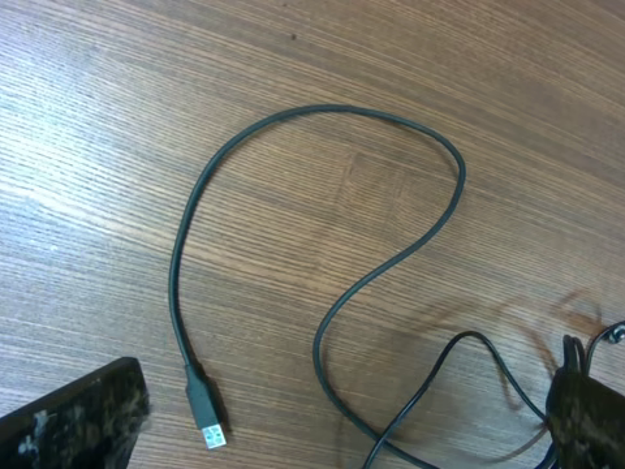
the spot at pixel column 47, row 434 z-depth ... 70 mm
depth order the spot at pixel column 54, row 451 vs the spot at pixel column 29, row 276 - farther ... The spot at pixel column 29, row 276
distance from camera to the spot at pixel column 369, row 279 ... 271 mm
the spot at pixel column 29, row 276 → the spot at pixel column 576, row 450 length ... 264 mm
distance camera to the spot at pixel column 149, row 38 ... 262 mm
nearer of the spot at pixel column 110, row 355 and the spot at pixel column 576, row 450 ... The spot at pixel column 576, row 450
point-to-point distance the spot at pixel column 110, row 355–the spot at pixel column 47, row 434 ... 193 mm
